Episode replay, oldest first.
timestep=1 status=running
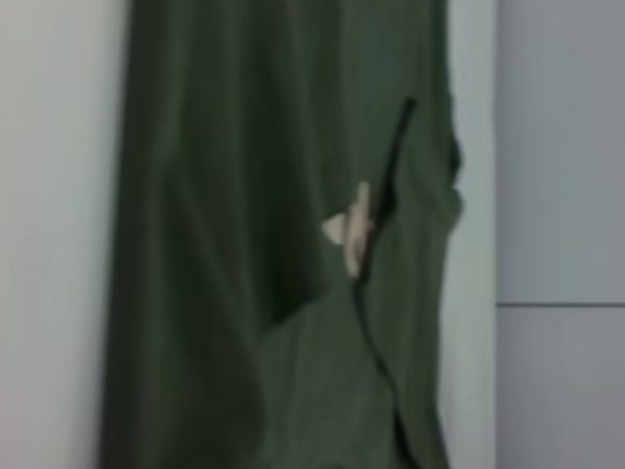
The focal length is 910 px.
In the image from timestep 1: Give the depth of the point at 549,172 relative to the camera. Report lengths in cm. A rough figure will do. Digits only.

101

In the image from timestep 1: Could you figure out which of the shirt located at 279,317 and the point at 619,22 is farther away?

point at 619,22

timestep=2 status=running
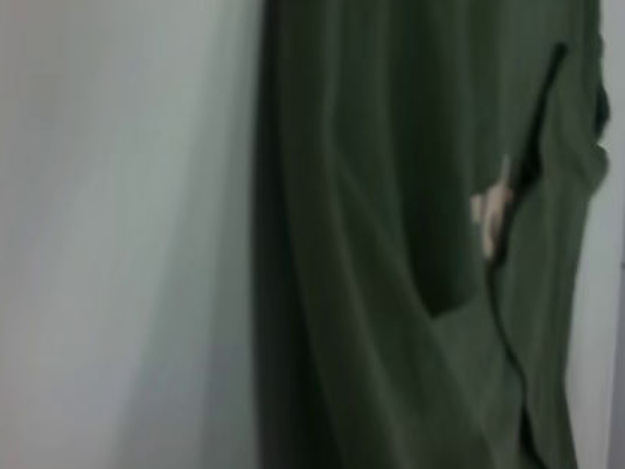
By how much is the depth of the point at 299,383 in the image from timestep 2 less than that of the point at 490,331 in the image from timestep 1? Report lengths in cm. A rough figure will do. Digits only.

71

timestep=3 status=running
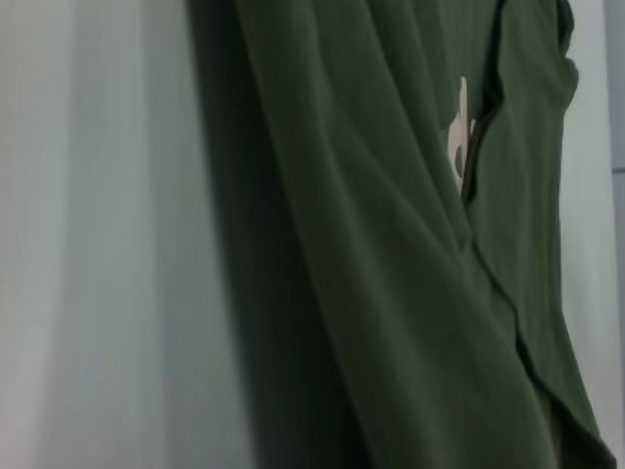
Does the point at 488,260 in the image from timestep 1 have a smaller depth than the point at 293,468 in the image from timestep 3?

no

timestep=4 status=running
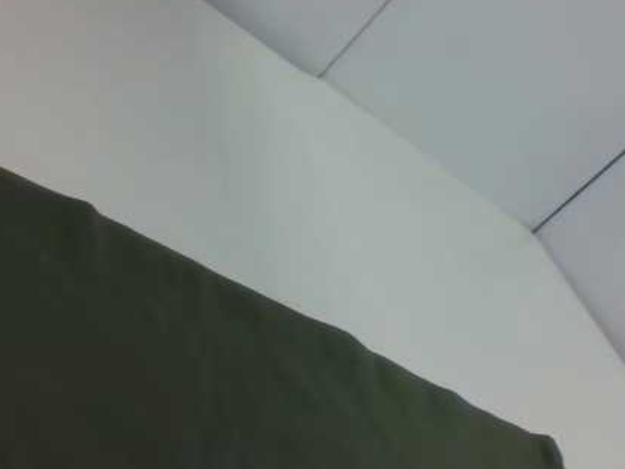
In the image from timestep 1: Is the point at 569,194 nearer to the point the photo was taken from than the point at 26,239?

no

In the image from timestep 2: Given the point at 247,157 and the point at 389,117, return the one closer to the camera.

point at 247,157

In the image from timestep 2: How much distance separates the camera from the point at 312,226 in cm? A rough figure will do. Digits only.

20

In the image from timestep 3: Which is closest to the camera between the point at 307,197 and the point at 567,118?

point at 307,197

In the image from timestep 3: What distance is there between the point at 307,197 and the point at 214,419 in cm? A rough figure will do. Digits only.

5

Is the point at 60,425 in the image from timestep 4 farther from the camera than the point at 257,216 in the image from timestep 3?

yes

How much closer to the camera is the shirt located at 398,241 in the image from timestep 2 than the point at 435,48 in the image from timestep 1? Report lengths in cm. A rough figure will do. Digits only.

40

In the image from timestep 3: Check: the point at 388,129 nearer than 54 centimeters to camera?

yes

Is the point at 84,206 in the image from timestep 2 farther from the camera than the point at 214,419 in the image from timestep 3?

no

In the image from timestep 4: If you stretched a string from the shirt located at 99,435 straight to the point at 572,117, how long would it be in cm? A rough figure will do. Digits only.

84

